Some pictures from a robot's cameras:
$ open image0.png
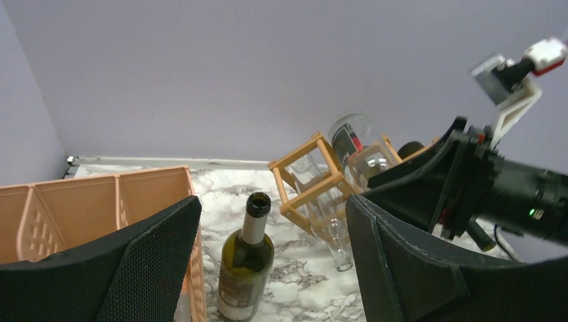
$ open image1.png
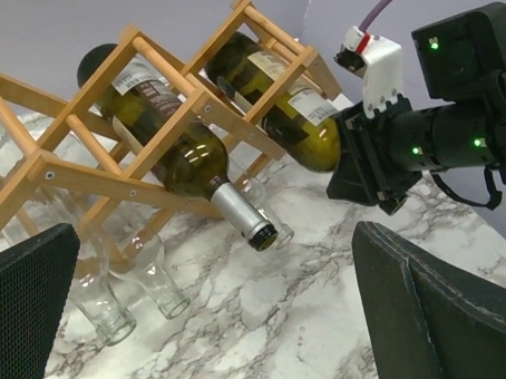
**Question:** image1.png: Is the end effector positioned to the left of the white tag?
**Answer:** Yes

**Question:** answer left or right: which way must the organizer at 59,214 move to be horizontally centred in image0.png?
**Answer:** Right

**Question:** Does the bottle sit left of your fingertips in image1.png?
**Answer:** No

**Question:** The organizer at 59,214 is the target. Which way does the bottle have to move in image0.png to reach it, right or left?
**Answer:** Left

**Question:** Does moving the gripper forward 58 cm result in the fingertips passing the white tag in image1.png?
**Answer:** Yes

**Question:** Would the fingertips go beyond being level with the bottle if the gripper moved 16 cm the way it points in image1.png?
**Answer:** No

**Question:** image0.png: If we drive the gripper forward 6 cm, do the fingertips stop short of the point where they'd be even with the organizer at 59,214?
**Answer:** Yes

